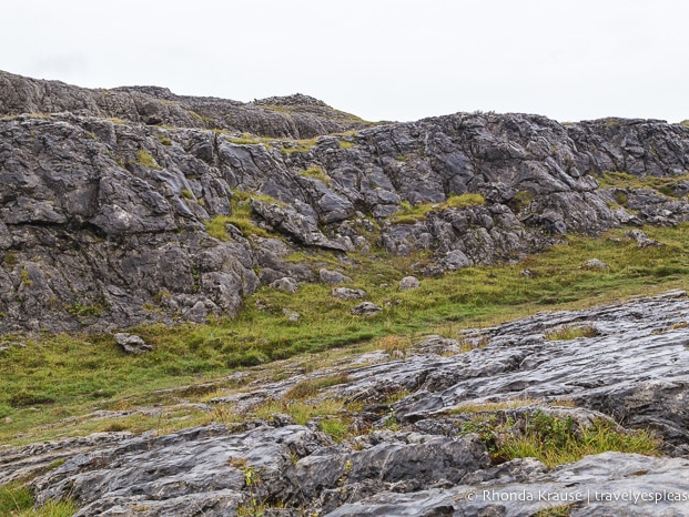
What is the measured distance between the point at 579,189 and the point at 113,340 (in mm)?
53179

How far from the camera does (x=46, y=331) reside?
30.0m

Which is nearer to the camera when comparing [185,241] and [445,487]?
[445,487]

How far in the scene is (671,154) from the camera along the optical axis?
7002 centimetres

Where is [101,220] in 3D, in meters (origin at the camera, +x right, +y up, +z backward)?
(-19.11, 3.01, -36.67)

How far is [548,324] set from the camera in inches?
887

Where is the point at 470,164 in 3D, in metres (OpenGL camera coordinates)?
(16.00, 11.85, -58.31)

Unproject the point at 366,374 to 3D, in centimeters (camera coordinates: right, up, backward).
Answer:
(87, -451, -1801)

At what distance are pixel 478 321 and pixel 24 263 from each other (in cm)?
3159

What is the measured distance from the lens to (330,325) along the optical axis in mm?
32327

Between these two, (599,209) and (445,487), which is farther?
(599,209)

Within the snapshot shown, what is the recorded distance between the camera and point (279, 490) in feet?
24.7

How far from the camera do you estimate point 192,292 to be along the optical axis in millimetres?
35112

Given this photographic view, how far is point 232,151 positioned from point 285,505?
4932 centimetres

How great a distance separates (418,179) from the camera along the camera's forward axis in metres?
57.1

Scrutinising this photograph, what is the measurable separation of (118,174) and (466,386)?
37.2 metres

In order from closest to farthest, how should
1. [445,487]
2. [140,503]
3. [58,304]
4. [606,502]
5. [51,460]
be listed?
[606,502], [445,487], [140,503], [51,460], [58,304]

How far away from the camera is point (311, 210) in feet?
162

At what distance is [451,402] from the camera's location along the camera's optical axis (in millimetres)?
11352

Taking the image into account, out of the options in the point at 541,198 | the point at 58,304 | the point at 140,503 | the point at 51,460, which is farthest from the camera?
the point at 541,198

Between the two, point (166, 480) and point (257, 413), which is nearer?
point (166, 480)

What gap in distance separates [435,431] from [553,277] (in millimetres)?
36226

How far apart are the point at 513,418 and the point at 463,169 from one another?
175ft
